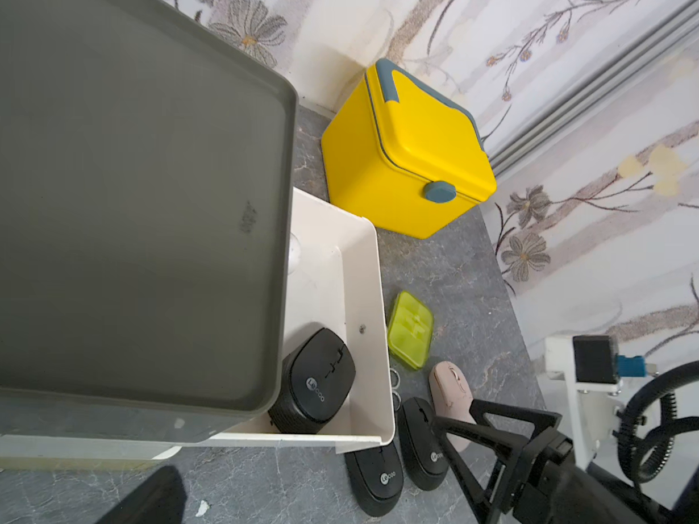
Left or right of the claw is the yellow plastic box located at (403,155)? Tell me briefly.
right
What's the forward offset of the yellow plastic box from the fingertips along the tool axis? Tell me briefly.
Still 0.406m.
